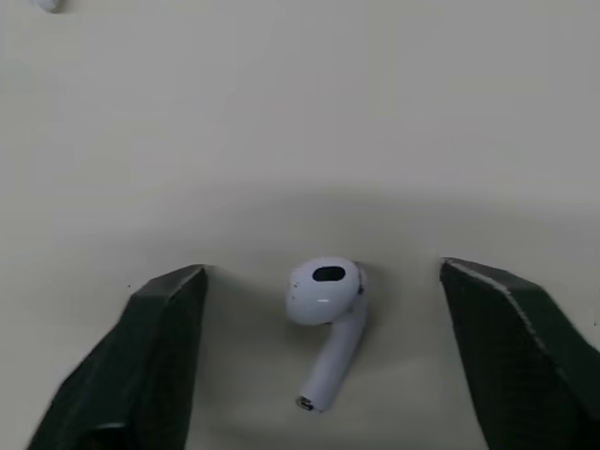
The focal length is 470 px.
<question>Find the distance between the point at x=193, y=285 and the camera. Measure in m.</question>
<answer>0.092 m</answer>
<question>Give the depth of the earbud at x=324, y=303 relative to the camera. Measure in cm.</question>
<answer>8.9 cm</answer>
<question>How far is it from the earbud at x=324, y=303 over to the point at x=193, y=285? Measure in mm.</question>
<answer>26 mm</answer>
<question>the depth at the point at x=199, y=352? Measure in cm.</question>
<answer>9.9 cm</answer>
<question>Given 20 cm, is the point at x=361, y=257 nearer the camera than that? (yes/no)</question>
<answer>yes</answer>
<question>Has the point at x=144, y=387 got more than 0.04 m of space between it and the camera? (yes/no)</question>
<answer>yes</answer>
